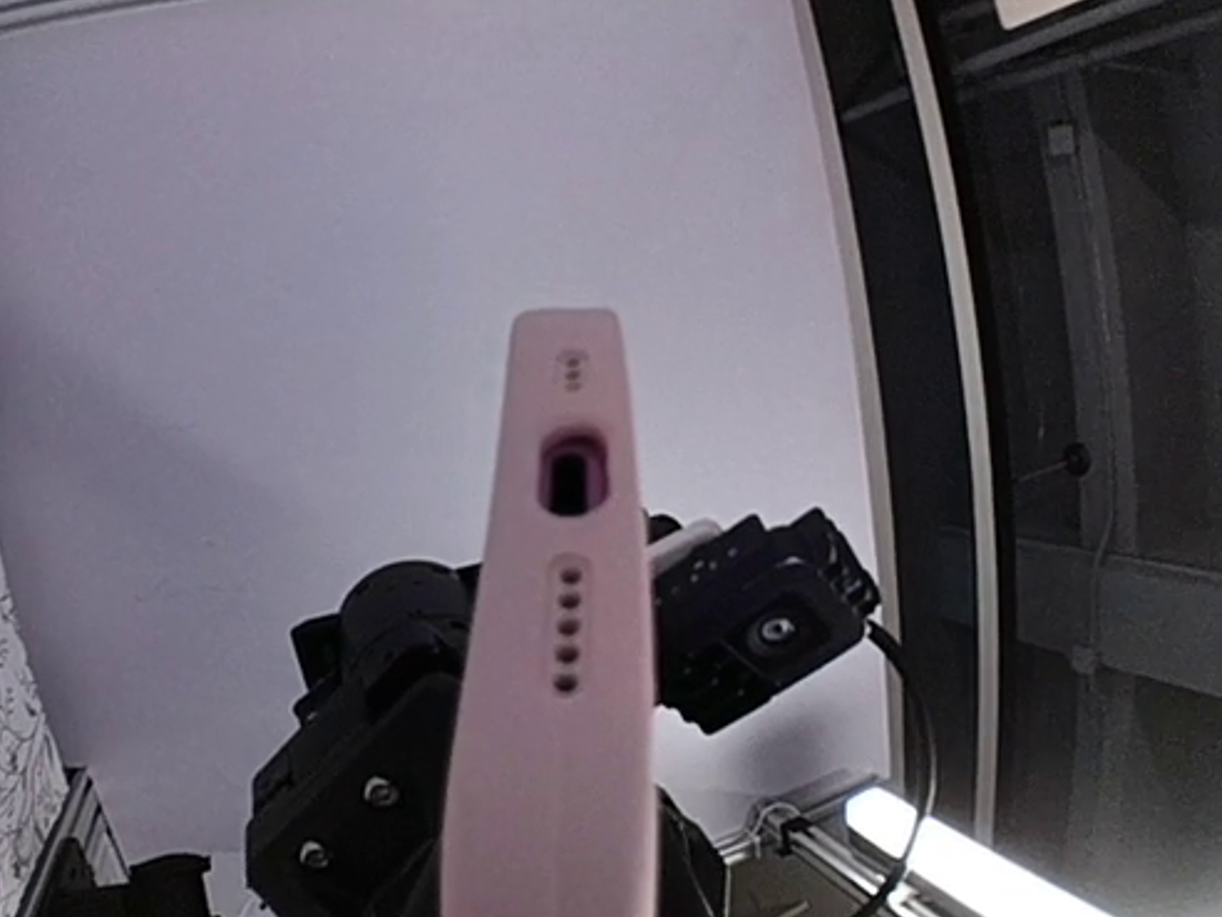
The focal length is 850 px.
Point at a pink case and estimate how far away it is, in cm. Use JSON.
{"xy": [550, 816], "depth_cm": 5.8}
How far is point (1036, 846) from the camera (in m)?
2.262
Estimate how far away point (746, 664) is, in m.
0.183
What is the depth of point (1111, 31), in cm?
174.0
